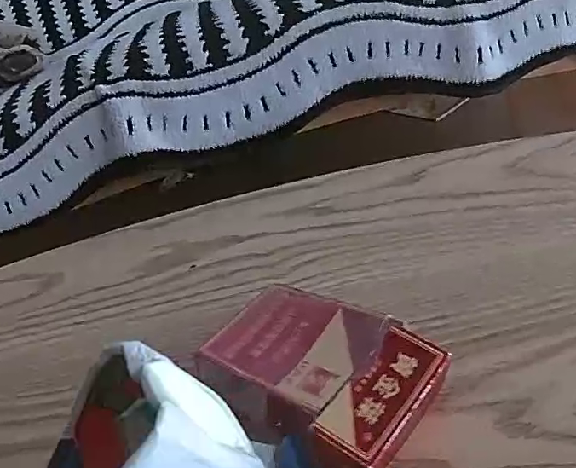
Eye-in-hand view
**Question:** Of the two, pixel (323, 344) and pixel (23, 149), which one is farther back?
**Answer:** pixel (23, 149)

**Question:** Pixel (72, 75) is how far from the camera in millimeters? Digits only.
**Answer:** 813

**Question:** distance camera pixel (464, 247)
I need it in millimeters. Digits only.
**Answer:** 266

